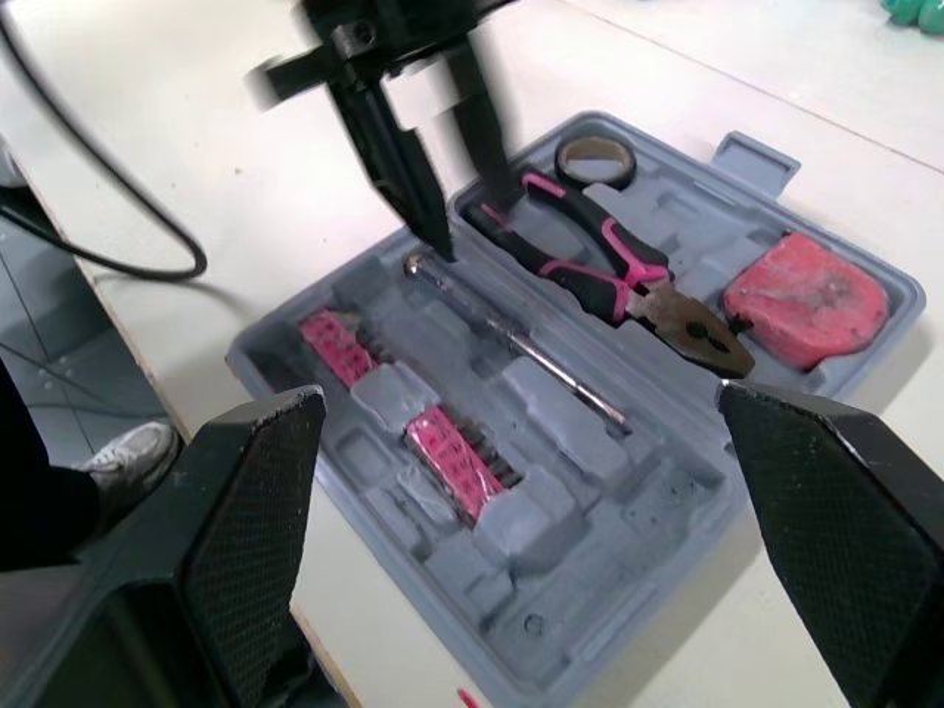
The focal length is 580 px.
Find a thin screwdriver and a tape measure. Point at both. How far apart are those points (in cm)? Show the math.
Thin screwdriver: at (540, 356), depth ≈ 25.4 cm
Tape measure: at (804, 303), depth ≈ 24.6 cm
Difference across the image ≈ 11.6 cm
Depth difference = 25.4 - 24.6 = 0.8 cm
Straight-line distance = √(difference across the image² + depth difference²) = √(11.6² + 0.8²) = 11.6 cm
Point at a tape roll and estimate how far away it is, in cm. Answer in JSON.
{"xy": [593, 155], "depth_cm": 33.2}
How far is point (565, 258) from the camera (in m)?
0.286
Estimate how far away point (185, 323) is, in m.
0.303
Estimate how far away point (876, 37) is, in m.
0.394
